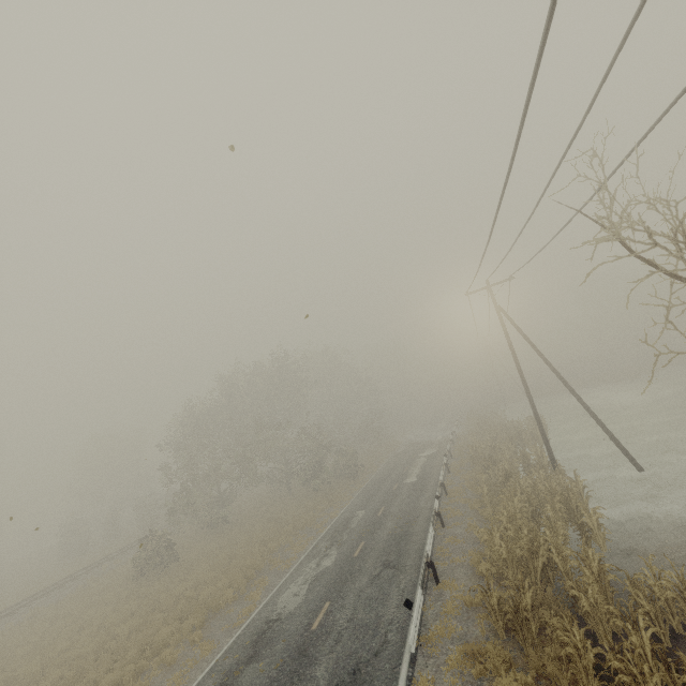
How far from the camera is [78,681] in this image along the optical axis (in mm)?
13383

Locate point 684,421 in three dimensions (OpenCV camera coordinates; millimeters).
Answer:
(24167, 5577, 24281)

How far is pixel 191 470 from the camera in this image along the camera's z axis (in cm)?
2945

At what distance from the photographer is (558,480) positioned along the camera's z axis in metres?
17.6

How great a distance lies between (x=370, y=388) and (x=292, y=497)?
19.3 metres

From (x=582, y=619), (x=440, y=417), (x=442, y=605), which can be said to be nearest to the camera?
(x=582, y=619)

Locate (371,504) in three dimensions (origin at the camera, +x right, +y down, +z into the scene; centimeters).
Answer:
(203, 1155, 2456)

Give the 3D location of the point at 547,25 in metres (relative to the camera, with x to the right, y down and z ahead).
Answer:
(2.20, -3.43, 3.70)

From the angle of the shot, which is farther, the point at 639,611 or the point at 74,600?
the point at 74,600

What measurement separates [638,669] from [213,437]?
33.4 metres

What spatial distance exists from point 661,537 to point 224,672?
52.2ft

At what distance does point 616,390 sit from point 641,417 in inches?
678

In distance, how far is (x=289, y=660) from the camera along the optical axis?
10.9 metres

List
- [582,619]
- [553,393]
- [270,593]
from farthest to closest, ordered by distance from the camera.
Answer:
[553,393] → [270,593] → [582,619]

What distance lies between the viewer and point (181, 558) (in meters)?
26.1

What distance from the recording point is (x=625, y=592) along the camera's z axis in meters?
10.3

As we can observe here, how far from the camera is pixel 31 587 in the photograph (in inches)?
1148

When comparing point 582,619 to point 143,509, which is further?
point 143,509

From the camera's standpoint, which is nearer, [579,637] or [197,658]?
[579,637]
